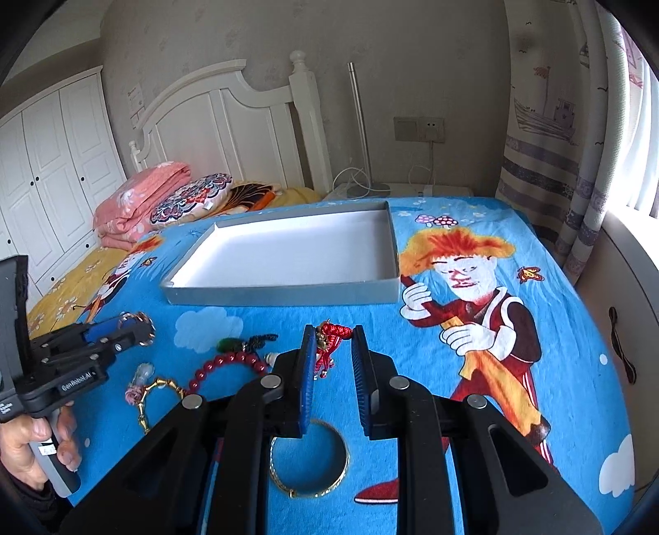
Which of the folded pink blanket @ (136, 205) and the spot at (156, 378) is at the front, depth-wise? The spot at (156, 378).
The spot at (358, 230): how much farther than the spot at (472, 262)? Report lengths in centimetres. About 8.2 cm.
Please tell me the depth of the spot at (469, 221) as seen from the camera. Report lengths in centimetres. About 33.3 cm.
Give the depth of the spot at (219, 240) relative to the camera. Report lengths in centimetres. About 38.8 cm.
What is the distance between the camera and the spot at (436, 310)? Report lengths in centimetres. About 22.0 cm.
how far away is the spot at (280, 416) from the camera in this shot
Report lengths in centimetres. About 6.2 cm.
